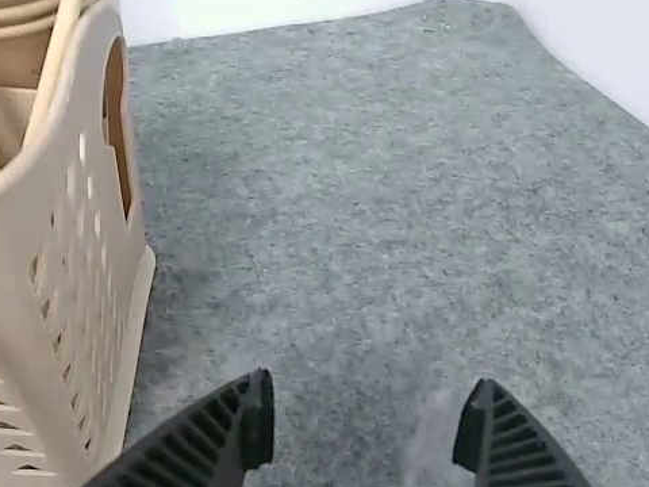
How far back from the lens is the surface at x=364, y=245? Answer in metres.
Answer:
Close to 0.347 m.
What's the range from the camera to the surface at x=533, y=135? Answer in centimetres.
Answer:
I'd estimate 44.2 cm.
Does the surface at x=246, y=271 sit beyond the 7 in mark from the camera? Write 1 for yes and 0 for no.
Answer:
1
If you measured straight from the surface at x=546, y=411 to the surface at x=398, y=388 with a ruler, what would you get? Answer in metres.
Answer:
Approximately 0.069 m.
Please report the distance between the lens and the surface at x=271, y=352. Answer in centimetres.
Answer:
Close to 29.0 cm.
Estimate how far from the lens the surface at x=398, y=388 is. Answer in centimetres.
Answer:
It's 28.2 cm away.
